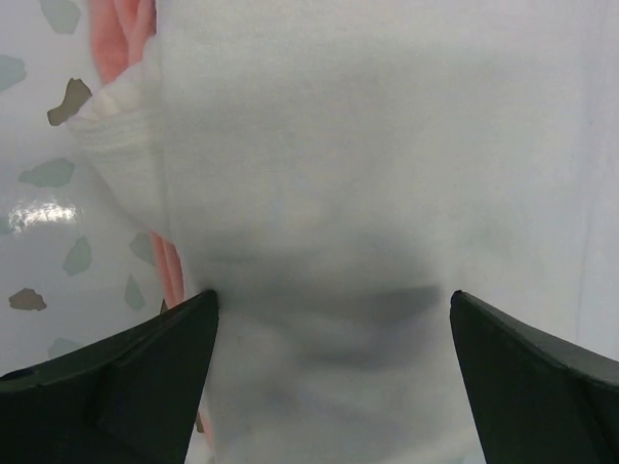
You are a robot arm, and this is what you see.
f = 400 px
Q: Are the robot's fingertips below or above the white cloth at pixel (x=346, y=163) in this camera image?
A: Below.
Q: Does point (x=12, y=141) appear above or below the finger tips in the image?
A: Above.
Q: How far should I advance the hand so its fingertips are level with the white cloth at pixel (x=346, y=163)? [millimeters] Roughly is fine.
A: Approx. 36mm.
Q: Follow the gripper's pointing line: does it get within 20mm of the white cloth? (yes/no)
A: No.
